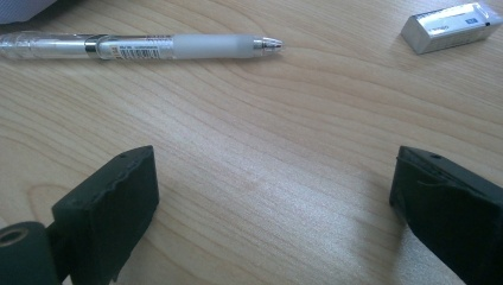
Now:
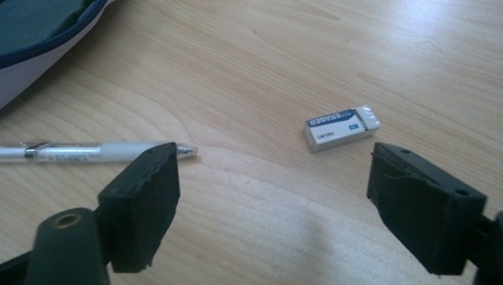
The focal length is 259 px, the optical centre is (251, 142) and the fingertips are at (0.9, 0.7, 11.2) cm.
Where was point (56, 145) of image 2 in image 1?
[117, 38]
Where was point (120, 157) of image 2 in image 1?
[196, 53]
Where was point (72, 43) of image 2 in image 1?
out of view
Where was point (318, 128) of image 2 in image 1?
[429, 22]
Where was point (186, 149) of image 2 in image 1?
[274, 43]
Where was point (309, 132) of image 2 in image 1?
[415, 28]
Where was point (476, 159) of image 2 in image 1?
out of view
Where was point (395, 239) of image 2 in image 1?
out of view
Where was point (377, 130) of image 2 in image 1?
[498, 27]
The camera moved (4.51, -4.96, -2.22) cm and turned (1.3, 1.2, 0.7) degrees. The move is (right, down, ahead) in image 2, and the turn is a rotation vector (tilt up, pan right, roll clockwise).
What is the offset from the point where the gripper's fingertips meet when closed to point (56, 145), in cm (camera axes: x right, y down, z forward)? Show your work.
Match in image 1: (117, 38)
Lens distortion: small
With the camera's turn undone = (117, 38) rotated by (-1.3, -1.2, -0.7) degrees = (110, 45)
Parallax in y = 45 − 145 = -100 px
Pixels from centre = 45 − 142 = -97 px
Depth = (focal length × move down − pixels from centre × move ahead) ÷ parallax = (259 × (-4.96) − (-97) × (-2.22)) ÷ (-100) = (-1284.64 − 215.34) ÷ (-100) = -1499.98 ÷ (-100) = 15.0 cm
Right of the camera = (x − centre x) × depth ÷ focal length = (56 − 251) × 15.0 ÷ 259 = -11.3 cm
Down from the camera = (y − centre y) × depth ÷ focal length = (145 − 142) × 15.0 ÷ 259 = 0.2 cm
From the fingertips = (right, down, depth) − fingertips = (-11.3, 0.2, 15.0) − (0.9, 0.7, 11.2) = (-12.2, -0.5, 3.8) cm
Between the fingers? no
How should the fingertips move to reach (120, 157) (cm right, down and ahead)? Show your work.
Match in image 1: (196, 53)
Lens distortion: small
With the camera's turn undone = (196, 53) rotated by (-1.3, -1.2, -0.7) degrees = (190, 60)
Parallax in y = 60 − 157 = -97 px
Pixels from centre = 60 − 142 = -82 px
Depth = (focal length × move down − pixels from centre × move ahead) ÷ parallax = (259 × (-4.96) − (-82) × (-2.22)) ÷ (-97) = (-1284.64 − 182.04) ÷ (-97) = -1466.68 ÷ (-97) = 15.1 cm
Right of the camera = (x − centre x) × depth ÷ focal length = (120 − 251) × 15.1 ÷ 259 = -7.6 cm
Down from the camera = (y − centre y) × depth ÷ focal length = (157 − 142) × 15.1 ÷ 259 = 0.9 cm
From the fingertips = (right, down, depth) − fingertips = (-7.6, 0.9, 15.1) − (0.9, 0.7, 11.2) = (-8.5, 0.2, 3.9) cm
Between the fingers? no
